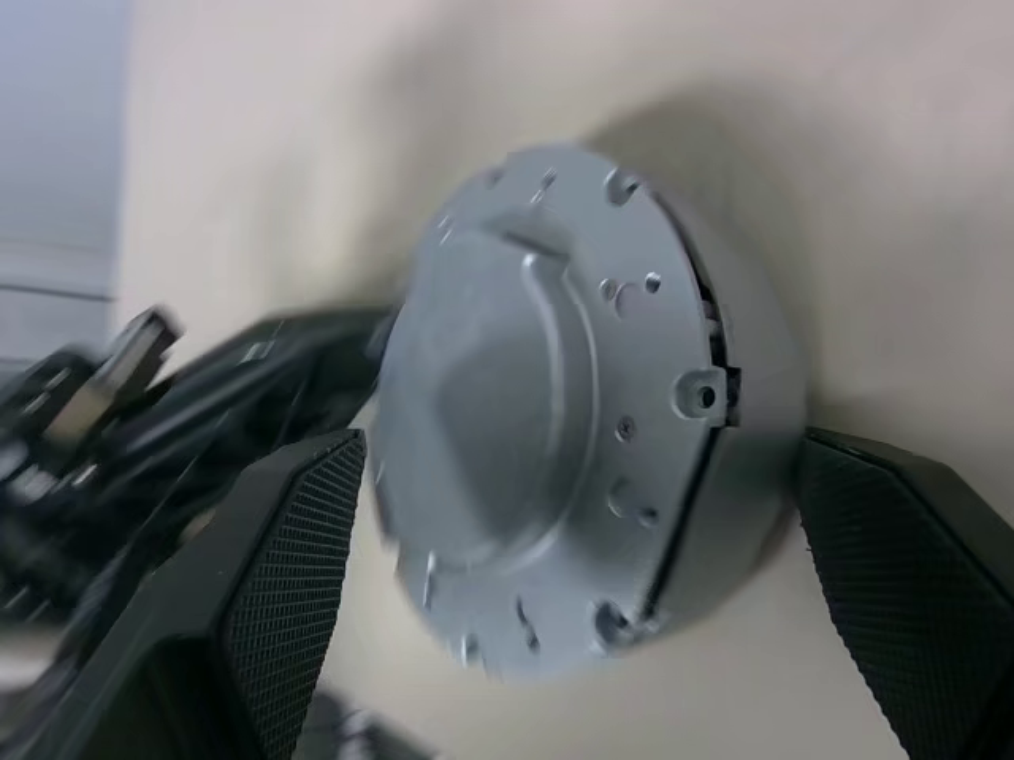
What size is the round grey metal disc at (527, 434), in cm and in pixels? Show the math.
Real size: about 8.1 cm
Edge pixels: (441, 637), (636, 179)
Size in pixels = sqrt((636 - 441)^2 + (637 - 179)^2) = 498 px
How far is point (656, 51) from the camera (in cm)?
12.8
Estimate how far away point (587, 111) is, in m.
0.141
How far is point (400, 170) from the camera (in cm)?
20.0
